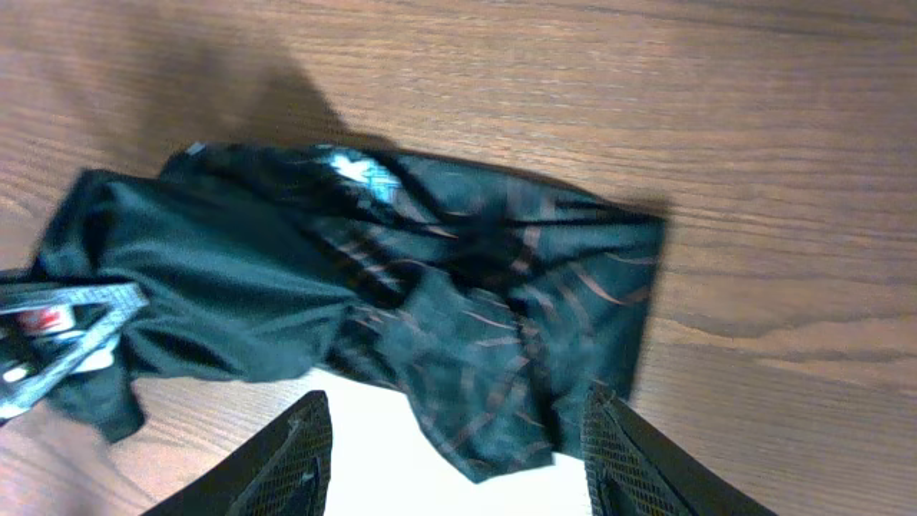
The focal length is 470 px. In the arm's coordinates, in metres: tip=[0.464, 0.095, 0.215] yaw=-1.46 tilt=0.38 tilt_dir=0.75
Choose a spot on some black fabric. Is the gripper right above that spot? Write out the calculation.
Black fabric: at (456, 291)
Where the gripper would land: (533, 268)
Offset right in the picture: about -0.049 m
Offset up in the picture: about -0.016 m
Picture right, in the arm's axes = (cos(yaw), sin(yaw)) = (cos(-1.46), sin(-1.46)) = (0.111, -0.994)
Picture up, in the arm's axes = (-sin(yaw), cos(yaw)) = (0.994, 0.111)
Move = offset right * picture right + offset up * picture up = -0.049 * (0.111, -0.994) + (-0.016) * (0.994, 0.111) = (-0.021, 0.047) m
Target = tip + move = (0.464, 0.095) + (-0.021, 0.047) = (0.443, 0.142) m
Distance to move = sqrt((-0.021)^2 + 0.047^2) = 0.051 m
Lined up (within 0.02 m)? 0.051 >= 0.02, so no
